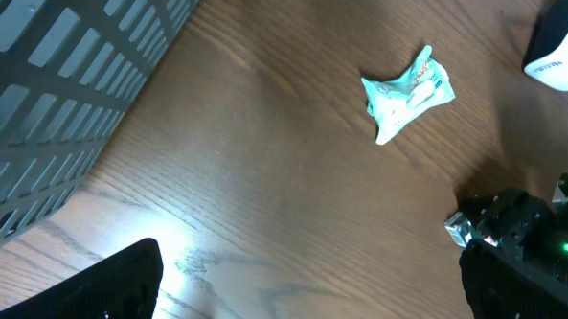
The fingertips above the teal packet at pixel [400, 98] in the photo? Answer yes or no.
No
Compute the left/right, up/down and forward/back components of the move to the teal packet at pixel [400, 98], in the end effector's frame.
Right: 10.7 centimeters, down: 3.5 centimeters, forward: 27.8 centimeters
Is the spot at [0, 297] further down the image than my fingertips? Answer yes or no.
Yes
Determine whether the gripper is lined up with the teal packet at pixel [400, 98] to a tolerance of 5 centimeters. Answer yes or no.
No
